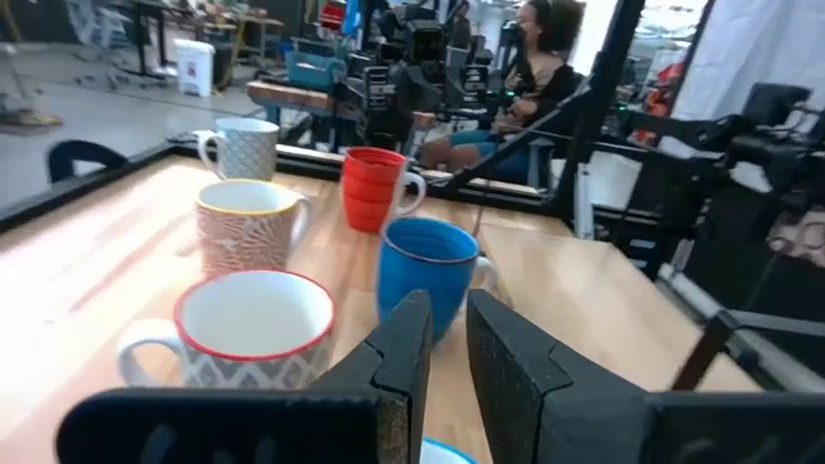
[request] If the gripper stays where it is, which is farther from its fingertips, the blue mug at (431, 262) or the red-rimmed mug at (248, 335)?
[reply] the blue mug
[request] which way does the red-rimmed mug at (248, 335) move in the image to get to the patterned mug at (253, 213), up or down?
[reply] up
[request] Is the claw hovering to the right of the patterned mug at (253, 213)? (yes/no)
[reply] yes
